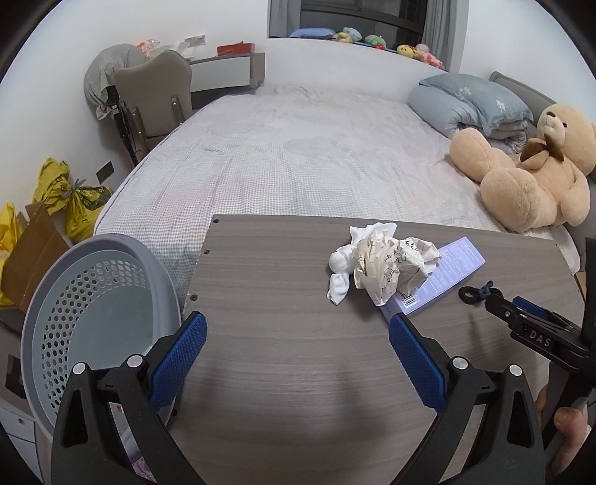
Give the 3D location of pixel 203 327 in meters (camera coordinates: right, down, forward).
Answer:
(-0.048, 0.039, 0.105)

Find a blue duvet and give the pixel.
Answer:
(469, 100)

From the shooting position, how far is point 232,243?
0.247 meters

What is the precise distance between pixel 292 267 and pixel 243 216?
0.097 m

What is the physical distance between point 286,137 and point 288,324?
2.052 ft

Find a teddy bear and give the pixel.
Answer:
(528,175)

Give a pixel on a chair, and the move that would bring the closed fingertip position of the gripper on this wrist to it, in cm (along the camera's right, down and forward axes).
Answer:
(156, 93), offset (-70.4, -81.1, 63.9)

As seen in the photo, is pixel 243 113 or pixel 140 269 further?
pixel 243 113

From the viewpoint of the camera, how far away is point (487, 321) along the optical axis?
0.623ft

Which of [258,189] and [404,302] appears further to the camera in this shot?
[258,189]

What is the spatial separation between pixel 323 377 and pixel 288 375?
0.028 metres

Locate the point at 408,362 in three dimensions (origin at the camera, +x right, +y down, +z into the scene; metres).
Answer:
(0.049, 0.050, 0.084)

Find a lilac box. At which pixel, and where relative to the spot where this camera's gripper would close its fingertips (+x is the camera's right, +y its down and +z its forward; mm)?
(443, 276), offset (143, -9, 61)

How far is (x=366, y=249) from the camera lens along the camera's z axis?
0.609ft

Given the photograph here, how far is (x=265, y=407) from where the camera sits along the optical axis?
144mm

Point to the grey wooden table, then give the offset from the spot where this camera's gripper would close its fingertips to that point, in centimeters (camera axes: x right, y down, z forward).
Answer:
(283,336), offset (-1.2, 3.8, 5.4)

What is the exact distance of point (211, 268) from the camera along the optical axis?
0.739 ft

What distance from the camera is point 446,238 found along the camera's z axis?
0.270 metres

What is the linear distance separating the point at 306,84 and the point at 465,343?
67.01 inches

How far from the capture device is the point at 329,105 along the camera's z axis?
97.7 centimetres

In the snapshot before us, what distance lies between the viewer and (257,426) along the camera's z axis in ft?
0.438

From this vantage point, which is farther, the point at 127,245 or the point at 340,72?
the point at 340,72

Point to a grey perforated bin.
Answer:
(92, 317)
